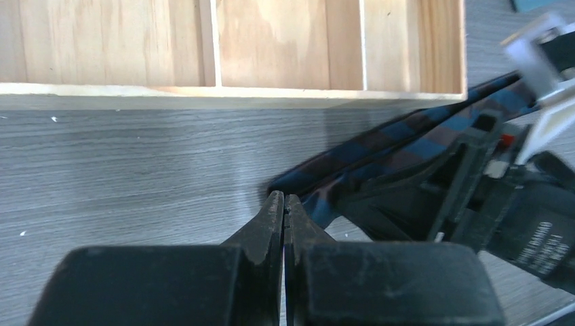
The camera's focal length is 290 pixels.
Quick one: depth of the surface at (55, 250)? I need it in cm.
~18.5 cm

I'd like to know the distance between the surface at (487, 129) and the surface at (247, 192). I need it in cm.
~17.2 cm

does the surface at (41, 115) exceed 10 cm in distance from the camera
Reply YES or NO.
YES

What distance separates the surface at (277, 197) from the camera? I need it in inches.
~5.5 in

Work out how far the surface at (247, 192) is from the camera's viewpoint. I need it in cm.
~23.4 cm

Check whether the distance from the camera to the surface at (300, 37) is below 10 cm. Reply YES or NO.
NO

